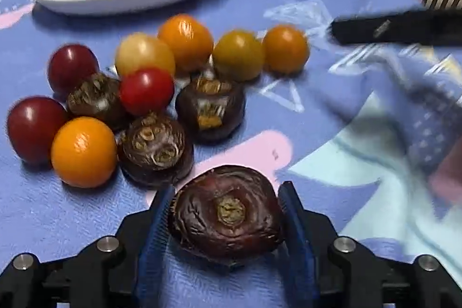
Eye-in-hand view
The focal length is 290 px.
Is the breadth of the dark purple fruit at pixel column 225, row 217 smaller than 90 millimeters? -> Yep.
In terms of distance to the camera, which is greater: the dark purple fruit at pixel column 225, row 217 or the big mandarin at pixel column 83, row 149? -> The big mandarin is the more distant one.
